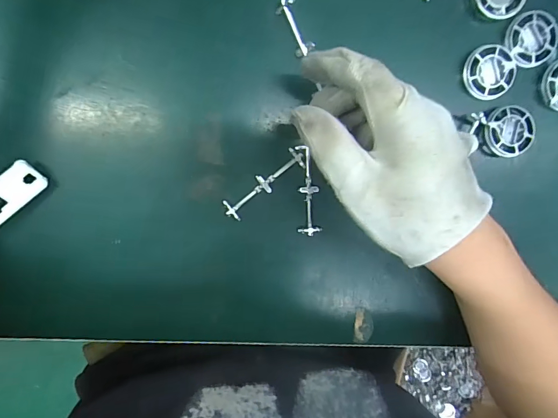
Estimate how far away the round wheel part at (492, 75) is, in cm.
29.8
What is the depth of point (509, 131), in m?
0.296
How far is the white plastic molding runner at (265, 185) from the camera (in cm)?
29.8
